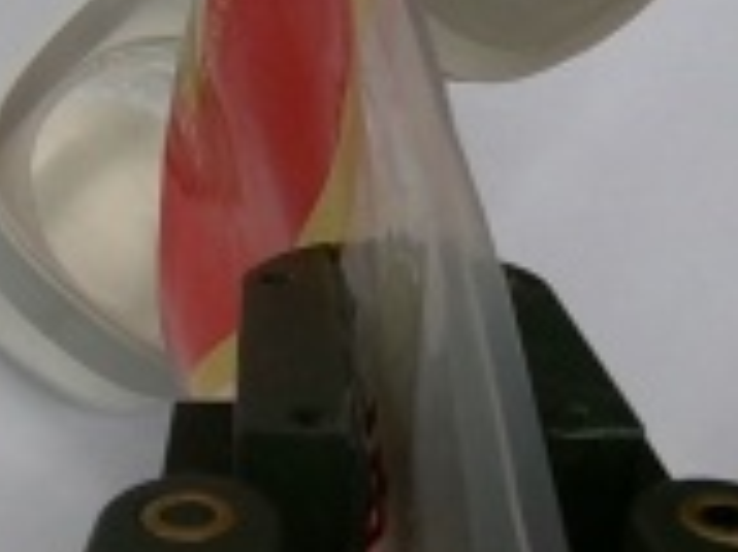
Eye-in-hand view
(1) i need the depth for the open container @ 33,229
Round it.
Solution: 0.20 metres
(2) Tell me the distance from the viewpoint to the spot at pixel 95,33. Round it.
Solution: 0.22 metres
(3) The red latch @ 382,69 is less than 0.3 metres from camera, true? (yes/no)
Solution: Not visible
(4) What's the depth to the spot at pixel 559,451? Round it.
Solution: 0.08 metres
